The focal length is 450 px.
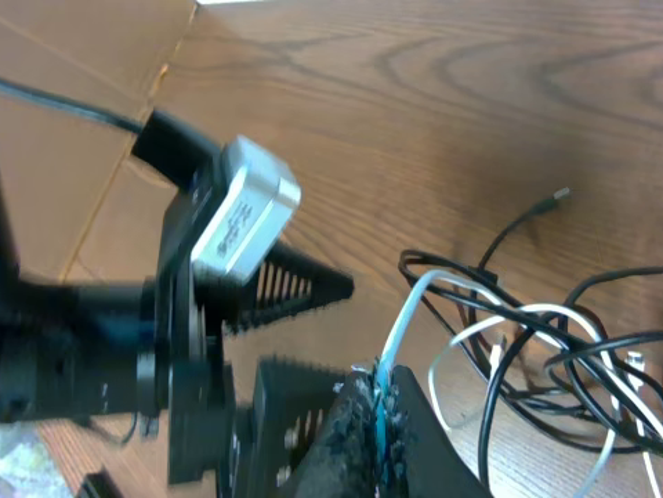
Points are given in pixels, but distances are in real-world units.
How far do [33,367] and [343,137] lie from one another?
1.409 feet

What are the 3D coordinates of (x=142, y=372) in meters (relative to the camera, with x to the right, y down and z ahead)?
(-0.073, 0.048, 0.182)

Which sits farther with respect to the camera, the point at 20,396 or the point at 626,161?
the point at 626,161

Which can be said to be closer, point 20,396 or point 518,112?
point 20,396

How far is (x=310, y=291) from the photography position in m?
0.278

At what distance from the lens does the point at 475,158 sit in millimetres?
426

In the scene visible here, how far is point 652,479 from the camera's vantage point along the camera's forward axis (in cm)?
27.8

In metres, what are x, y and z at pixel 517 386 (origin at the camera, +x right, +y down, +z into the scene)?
(0.149, 0.110, 0.346)

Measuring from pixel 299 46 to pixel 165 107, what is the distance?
0.321 m

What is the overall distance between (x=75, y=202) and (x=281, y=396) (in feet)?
2.801

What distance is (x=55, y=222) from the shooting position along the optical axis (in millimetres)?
855

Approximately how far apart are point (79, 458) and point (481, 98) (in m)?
0.732

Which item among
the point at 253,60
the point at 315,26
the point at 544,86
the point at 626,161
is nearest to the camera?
the point at 626,161

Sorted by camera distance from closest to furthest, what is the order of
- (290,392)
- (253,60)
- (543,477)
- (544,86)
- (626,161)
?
(290,392), (543,477), (626,161), (544,86), (253,60)

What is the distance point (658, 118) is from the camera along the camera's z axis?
335mm

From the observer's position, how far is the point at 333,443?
6.7 cm

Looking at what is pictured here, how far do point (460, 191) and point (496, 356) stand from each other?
0.159m

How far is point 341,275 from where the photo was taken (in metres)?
0.282

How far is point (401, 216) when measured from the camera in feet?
1.508

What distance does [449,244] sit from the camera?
418mm

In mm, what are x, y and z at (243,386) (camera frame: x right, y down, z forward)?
(-99, 158, 526)

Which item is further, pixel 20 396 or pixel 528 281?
pixel 528 281

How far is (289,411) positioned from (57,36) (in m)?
0.845
